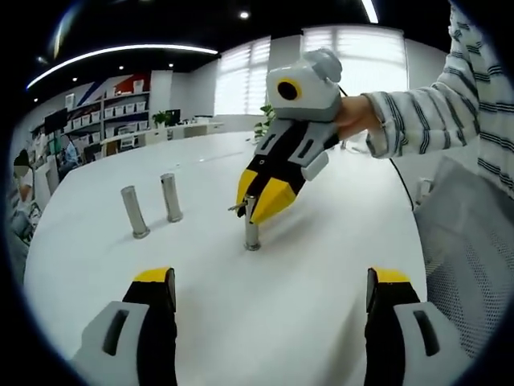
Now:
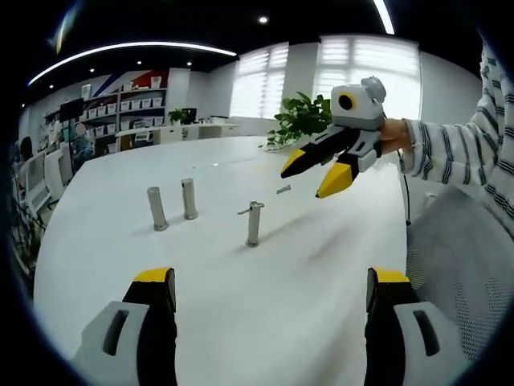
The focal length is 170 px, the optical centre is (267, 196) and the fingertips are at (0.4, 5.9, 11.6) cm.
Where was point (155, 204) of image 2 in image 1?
[132, 207]
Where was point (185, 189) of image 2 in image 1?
[165, 188]
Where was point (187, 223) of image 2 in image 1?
[171, 227]
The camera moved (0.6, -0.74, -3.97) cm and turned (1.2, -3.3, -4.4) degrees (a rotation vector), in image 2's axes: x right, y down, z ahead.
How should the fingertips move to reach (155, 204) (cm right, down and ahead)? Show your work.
Same point in image 1: (132, 207)
Lens distortion: too large to triangulate
Depth ≈ 20.4 cm
Right of the camera ≈ -16.0 cm
Down from the camera ≈ 1.1 cm
Offset = (right, down, depth) - fingertips = (-16.0, 1.1, 20.4) - (0.4, 5.9, 11.6) = (-16.4, -4.8, 8.8) cm
Is that point where the fingertips would close? no
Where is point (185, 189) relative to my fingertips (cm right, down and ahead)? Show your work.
Same point in image 1: (165, 188)
Lens distortion: too large to triangulate
Depth ≈ 23.6 cm
Right of the camera ≈ -12.5 cm
Down from the camera ≈ -1.0 cm
Offset = (right, down, depth) - fingertips = (-12.5, -1.0, 23.6) - (0.4, 5.9, 11.6) = (-12.9, -6.9, 12.0) cm
Is that point where the fingertips would close? no
